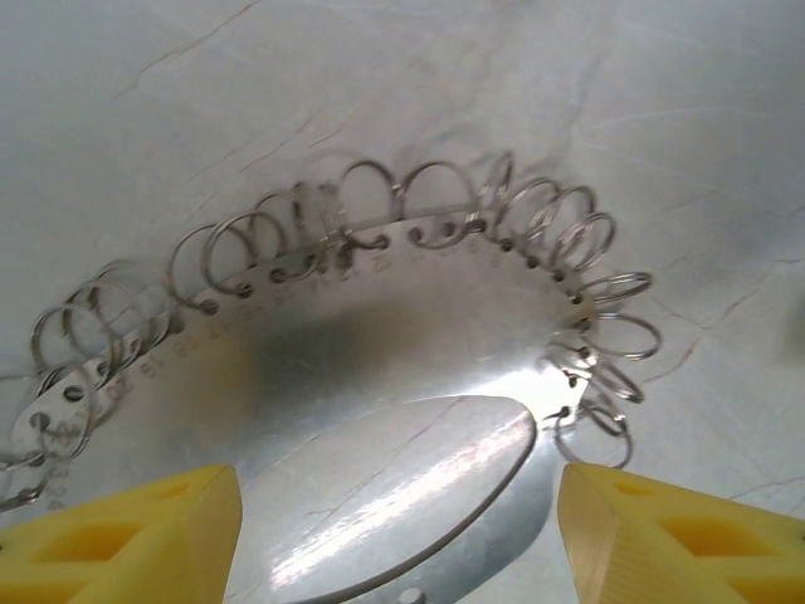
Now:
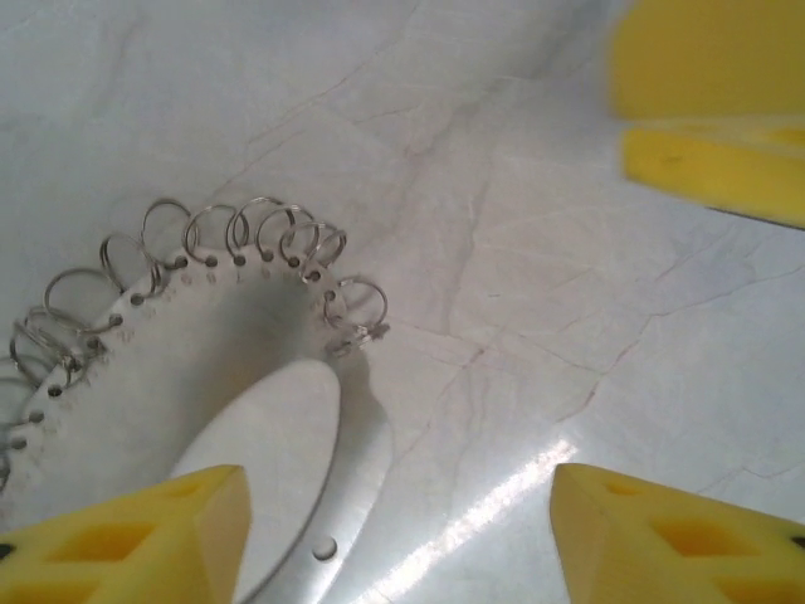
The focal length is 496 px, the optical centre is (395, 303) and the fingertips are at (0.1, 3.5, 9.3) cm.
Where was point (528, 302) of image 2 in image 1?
[630, 227]
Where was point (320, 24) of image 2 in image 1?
out of view
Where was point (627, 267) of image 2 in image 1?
[756, 194]
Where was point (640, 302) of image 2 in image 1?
[766, 243]
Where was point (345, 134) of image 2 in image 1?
out of view
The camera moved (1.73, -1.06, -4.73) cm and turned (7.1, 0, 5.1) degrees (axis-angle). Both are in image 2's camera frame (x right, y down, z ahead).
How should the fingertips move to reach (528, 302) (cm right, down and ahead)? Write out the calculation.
Same point in image 1: (630, 227)
Lens distortion: small
With the camera's turn undone = (630, 227) rotated by (-7.1, 0, -5.1) degrees = (622, 269)
Disparity in x = 622 - 528 = 94 px
Pixels from centre = 622 - 395 = 227 px
Depth = (focal length · move right - pixels from centre · move ahead) / disparity = (496 · 1.73 - 227 · (-4.73)) / 94 = (858.08 - (-1073.71)) / 94 = 1931.79 / 94 = 20.6 cm
Right of the camera = (x - centre x) · depth / focal length = (528 - 395) · 20.6 / 496 = 5.5 cm
Down from the camera = (y - centre y) · depth / focal length = (302 - 303) · 20.6 / 496 = 0.0 cm
Offset = (right, down, depth) - fingertips = (5.5, 0.0, 20.6) - (0.1, 3.5, 9.3) = (5.4, -3.5, 11.3) cm
Between the fingers? no
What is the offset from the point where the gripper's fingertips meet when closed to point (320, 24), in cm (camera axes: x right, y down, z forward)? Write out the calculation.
Same point in image 1: out of view, so can't triangulate
Depth ≈ 18.6 cm
Right of the camera ≈ -2.9 cm
Down from the camera ≈ -10.6 cm
Offset = (right, down, depth) - fingertips = (-2.9, -10.6, 18.6) - (0.1, 3.5, 9.3) = (-3.0, -14.1, 9.3) cm
Between the fingers? no
